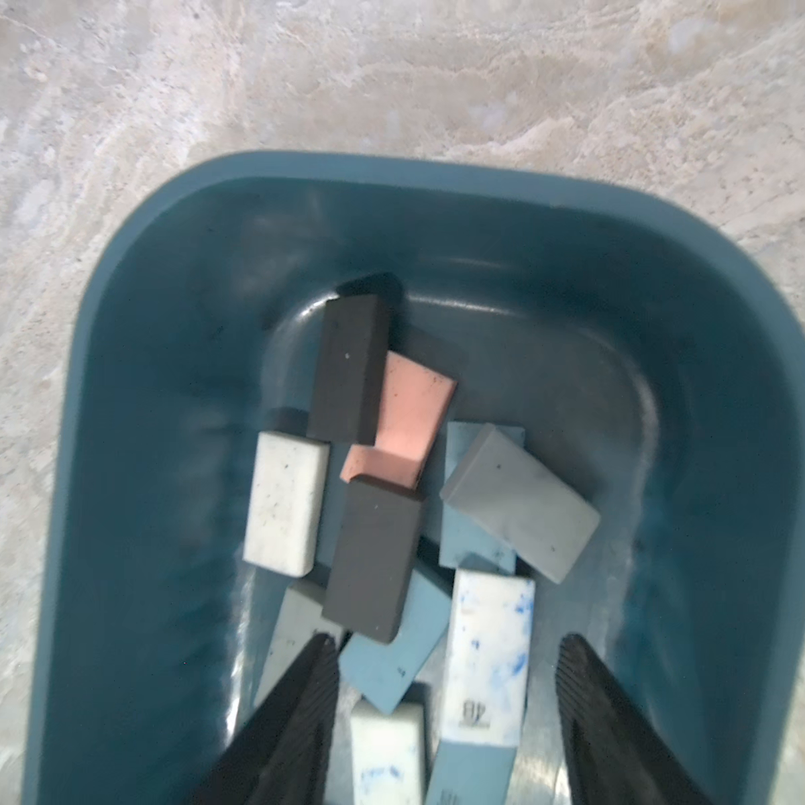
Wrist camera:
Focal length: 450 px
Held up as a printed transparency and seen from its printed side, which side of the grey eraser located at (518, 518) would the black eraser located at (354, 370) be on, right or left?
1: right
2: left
2: left

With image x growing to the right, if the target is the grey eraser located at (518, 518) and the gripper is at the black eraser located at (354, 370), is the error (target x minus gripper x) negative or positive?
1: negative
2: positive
2: positive

